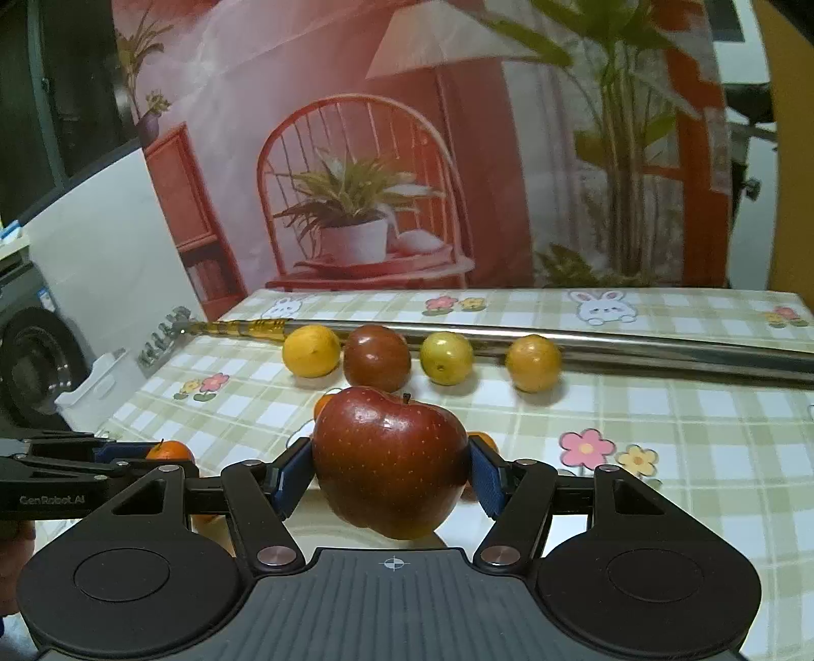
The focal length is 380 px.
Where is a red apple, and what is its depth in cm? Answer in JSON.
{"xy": [390, 466], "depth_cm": 11.3}
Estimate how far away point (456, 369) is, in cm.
31.8
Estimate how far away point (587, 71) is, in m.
0.40
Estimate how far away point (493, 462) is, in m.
0.11
